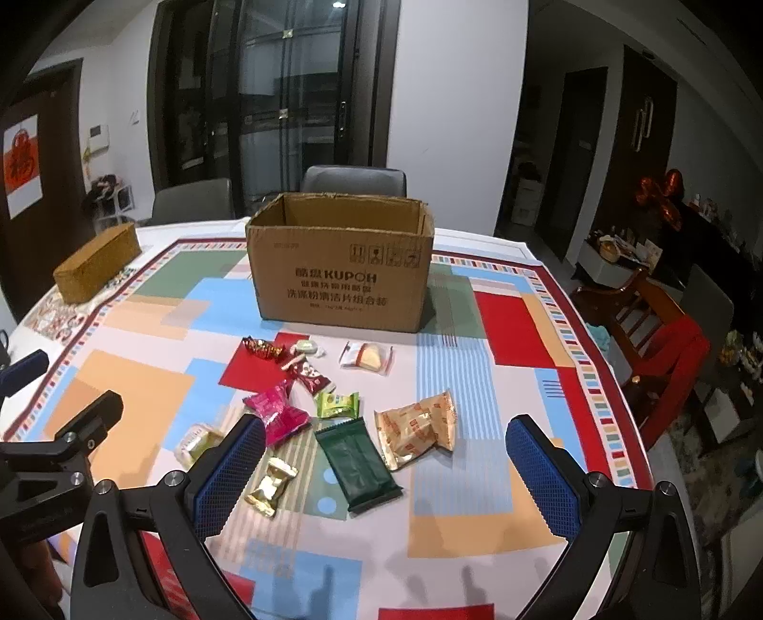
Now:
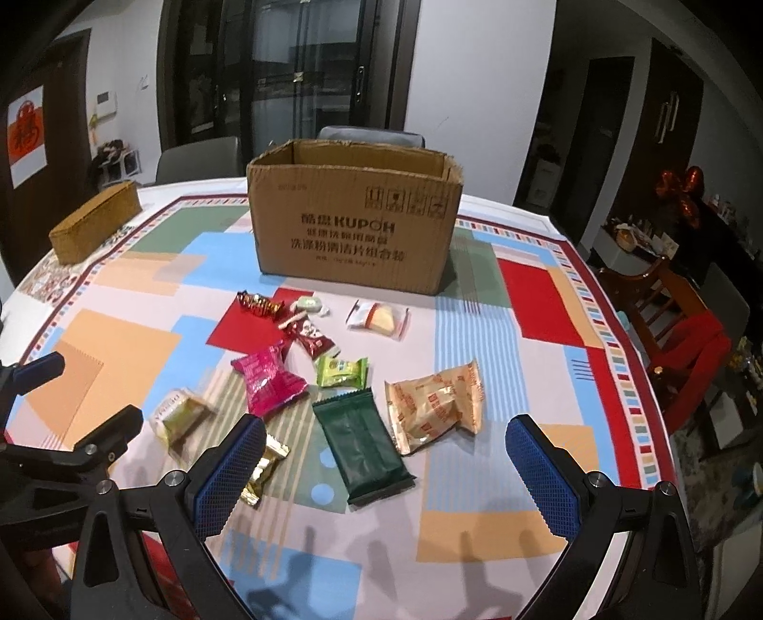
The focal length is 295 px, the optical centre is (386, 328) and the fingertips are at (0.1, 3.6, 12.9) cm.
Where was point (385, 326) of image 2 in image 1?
[372, 364]
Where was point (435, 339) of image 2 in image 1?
[416, 372]
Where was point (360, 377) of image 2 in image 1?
[353, 408]
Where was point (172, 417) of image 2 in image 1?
[197, 448]
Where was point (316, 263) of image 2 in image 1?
[310, 309]
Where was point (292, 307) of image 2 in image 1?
[291, 350]
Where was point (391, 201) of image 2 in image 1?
[372, 256]
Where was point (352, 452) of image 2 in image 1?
[350, 470]
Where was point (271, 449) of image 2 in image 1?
[282, 471]
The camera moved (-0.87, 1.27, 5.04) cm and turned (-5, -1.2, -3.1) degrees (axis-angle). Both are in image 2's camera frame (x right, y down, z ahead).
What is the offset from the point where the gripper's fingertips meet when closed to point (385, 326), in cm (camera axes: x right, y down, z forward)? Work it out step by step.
Match in image 1: (372, 364)
Lens distortion: too large to triangulate
Depth by eye ≈ 30.2 cm
Right of the camera = (x − centre x) × depth / focal length = (385 − 386) × 30.2 / 295 = -0.1 cm
Down from the camera = (y − centre y) × depth / focal length = (326 − 328) × 30.2 / 295 = -0.2 cm
From the fingertips = (right, down, depth) − fingertips = (-0.1, -0.2, 30.2) − (0.1, 3.6, 12.9) = (-0.2, -3.8, 17.3) cm
If I closed now, would that point be between the fingertips? no
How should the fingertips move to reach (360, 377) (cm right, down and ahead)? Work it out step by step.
Match in image 1: (353, 408)
Lens distortion: small
Corrected for the turn = (353, 408) rotated by (5, 1.2, 3.1) degrees = (356, 379)
Parallax in x = 356 − 360 = -4 px, too small to triangulate
Depth by eye ≈ 25.4 cm
Right of the camera = (x − centre x) × depth / focal length = (360 − 386) × 25.4 / 295 = -2.2 cm
Down from the camera = (y − centre y) × depth / focal length = (377 − 328) × 25.4 / 295 = 4.2 cm
From the fingertips = (right, down, depth) − fingertips = (-2.2, 4.2, 25.4) − (0.1, 3.6, 12.9) = (-2.3, 0.6, 12.5) cm
If I closed now, would that point be between the fingertips? no
